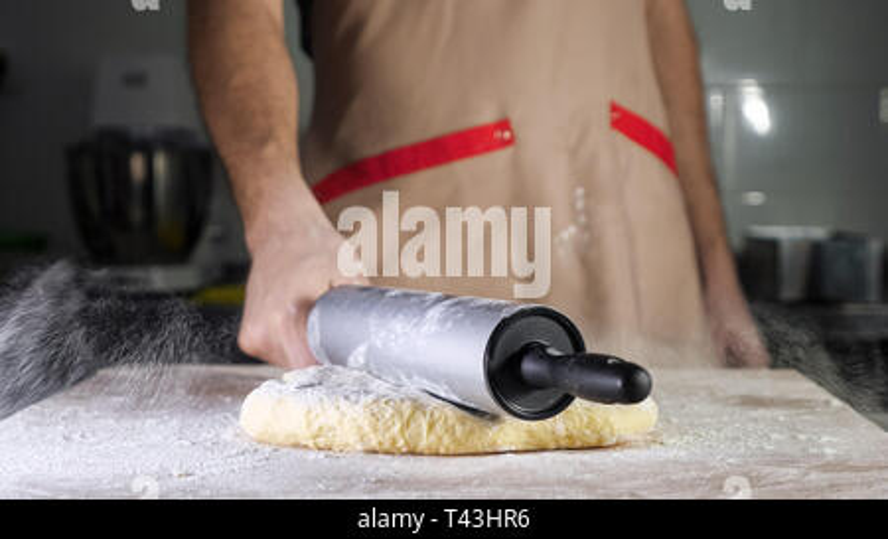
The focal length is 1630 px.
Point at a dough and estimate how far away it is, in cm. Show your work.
Location: (415, 421)
Opposite edges: (241, 409), (648, 429)
Apparent size = sqrt((648 - 241)^2 + (429 - 409)^2) = 407 px
Actual size ≈ 28.3 cm
Distance from the camera = focal length * actual size / apparent size = 1630 * 28.3 / 407 = 113.3 cm
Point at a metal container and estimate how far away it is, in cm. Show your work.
Location: (141, 196)
Opposite edges: (70, 194), (210, 194)
Apparent size = 210 - 70 = 140 px
Actual size ≈ 20.3 cm
Distance from the camera = focal length * actual size / apparent size = 1630 * 20.3 / 140 = 236.3 cm
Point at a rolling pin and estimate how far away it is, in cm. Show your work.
Location: (470, 350)
Opposite edges: (308, 318), (648, 385)
Apparent size = sqrt((648 - 308)^2 + (385 - 318)^2) = 347 px
Actual size ≈ 23.2 cm
Distance from the camera = focal length * actual size / apparent size = 1630 * 23.2 / 347 = 109.0 cm
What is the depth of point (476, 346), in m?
1.084
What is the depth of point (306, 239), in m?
1.378
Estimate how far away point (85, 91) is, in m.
2.651
